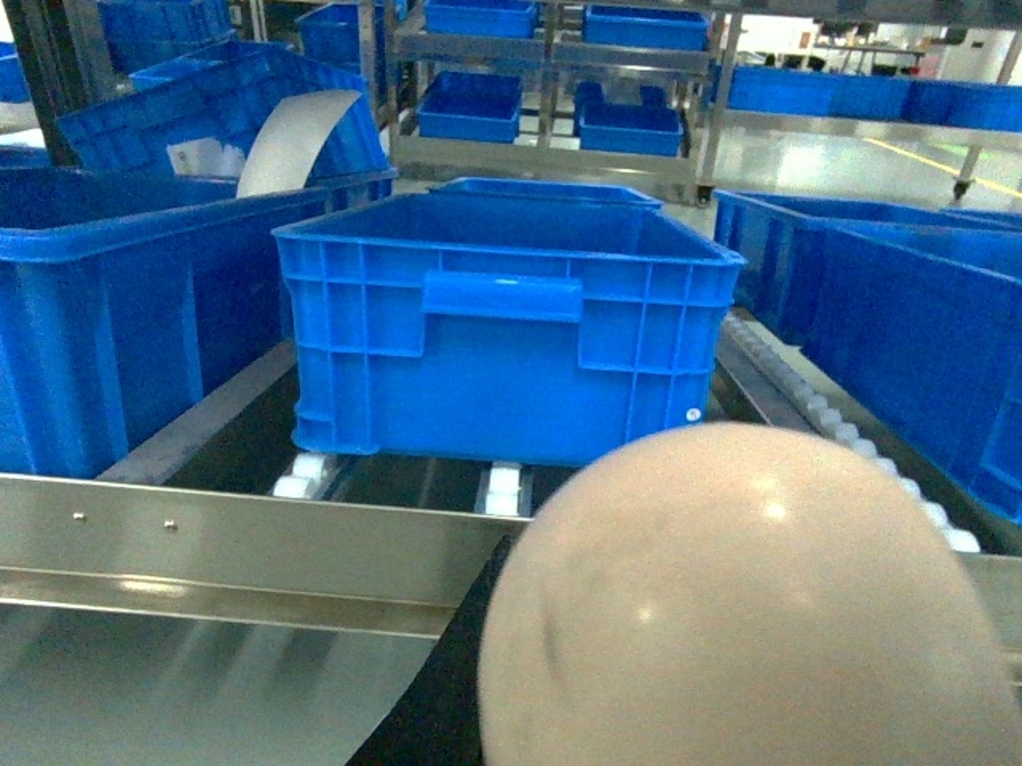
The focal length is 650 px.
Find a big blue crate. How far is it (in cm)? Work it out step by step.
Pixel: (476, 331)
Opposite edges: (294, 317), (715, 340)
Size in the image = sqrt((715 - 294)^2 + (340 - 317)^2) = 422 px
Real size ≈ 28.8 cm
Depth = focal length * real size / size in the image = 650 * 28.8 / 422 = 44.4 cm
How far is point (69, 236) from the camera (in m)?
0.348
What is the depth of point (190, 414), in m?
0.485
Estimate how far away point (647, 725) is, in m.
0.067
